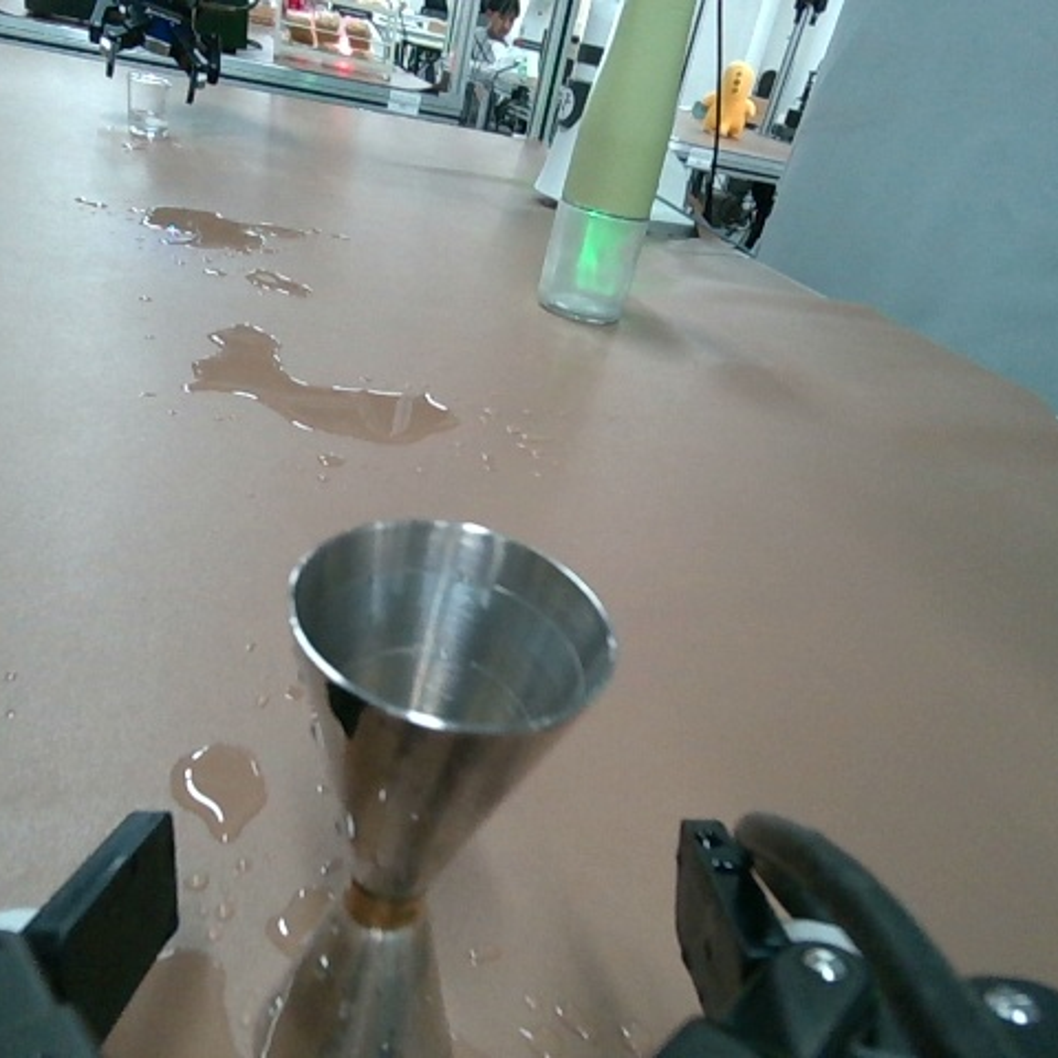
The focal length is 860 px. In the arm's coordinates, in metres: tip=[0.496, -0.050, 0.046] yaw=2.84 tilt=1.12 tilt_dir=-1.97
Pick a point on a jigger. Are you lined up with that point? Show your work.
Jigger: at (441, 750)
Where the gripper would land, going straight down: (426, 861)
Error right in the image ≈ -0.005 m
Error up in the image ≈ -0.027 m, after correcting for the viewing angle (in raw pixels, the point is above the landing spot)
Image right, in the arm's axes = (cos(yaw), sin(yaw)) = (cos(2.84), sin(2.84)) = (-0.955, 0.297)
Image up, in the arm's axes = (-sin(yaw), cos(yaw)) = (-0.297, -0.955)
Move = error right × image right + error up × image up = -0.005 × (-0.955, 0.297) + (-0.027) × (-0.297, -0.955) = (0.013, 0.024) m
Goal = tip + move = (0.496, -0.050) + (0.013, 0.024) = (0.509, -0.026) m
Length of the move = √(0.013² + 0.024²) = 0.027 m
Lined up (within 0.02 m)? 0.027 ≥ 0.02, so no
